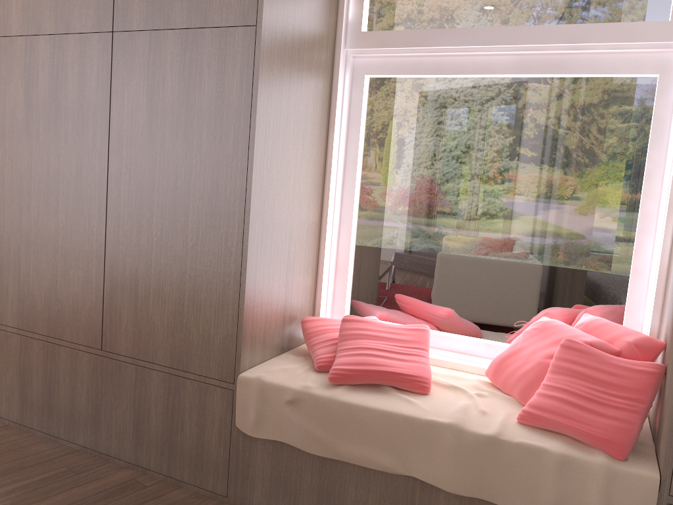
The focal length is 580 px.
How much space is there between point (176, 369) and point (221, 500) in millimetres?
537

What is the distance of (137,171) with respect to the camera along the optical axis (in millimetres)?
2338

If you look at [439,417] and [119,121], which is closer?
[439,417]

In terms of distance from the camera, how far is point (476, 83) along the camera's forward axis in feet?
8.08

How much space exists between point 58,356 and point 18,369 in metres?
0.28

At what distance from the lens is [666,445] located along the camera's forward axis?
1.63 m

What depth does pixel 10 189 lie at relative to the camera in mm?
2658

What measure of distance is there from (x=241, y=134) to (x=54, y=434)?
5.43 feet

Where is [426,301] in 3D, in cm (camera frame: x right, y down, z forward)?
(41, 22, 262)

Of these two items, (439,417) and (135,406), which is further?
(135,406)

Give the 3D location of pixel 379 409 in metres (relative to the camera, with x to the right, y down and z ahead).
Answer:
(0.15, 0.53, 1.97)

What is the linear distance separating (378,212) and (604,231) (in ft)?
3.12

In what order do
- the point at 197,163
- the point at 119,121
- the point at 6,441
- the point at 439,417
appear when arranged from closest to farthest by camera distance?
the point at 439,417 < the point at 197,163 < the point at 119,121 < the point at 6,441

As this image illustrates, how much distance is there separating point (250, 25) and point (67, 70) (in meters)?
0.91

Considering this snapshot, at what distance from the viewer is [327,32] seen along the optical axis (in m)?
2.51

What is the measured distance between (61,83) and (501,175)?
1.90 meters

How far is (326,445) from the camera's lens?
204cm

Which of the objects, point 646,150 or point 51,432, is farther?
point 51,432

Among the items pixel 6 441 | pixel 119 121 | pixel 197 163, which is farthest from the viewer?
pixel 6 441

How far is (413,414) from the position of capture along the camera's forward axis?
193 cm

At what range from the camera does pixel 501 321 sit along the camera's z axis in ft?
8.18

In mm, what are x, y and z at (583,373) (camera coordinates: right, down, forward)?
(803, 395, 1897)

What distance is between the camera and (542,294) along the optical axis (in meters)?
2.41
